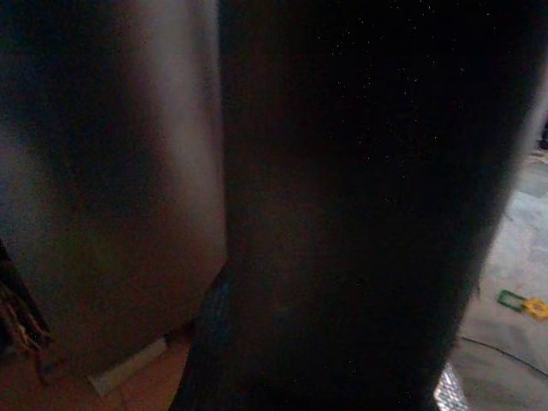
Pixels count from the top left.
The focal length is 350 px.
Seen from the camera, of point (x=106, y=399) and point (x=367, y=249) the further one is point (x=106, y=399).
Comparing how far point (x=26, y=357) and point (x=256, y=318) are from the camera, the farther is point (x=26, y=357).
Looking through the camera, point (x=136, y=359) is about 876 millimetres away.
